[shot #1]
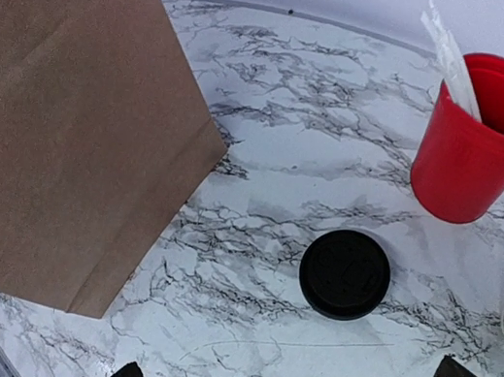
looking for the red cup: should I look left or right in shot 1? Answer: right
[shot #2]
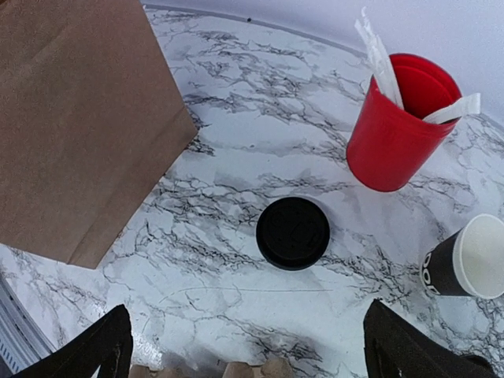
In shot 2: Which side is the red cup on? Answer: right
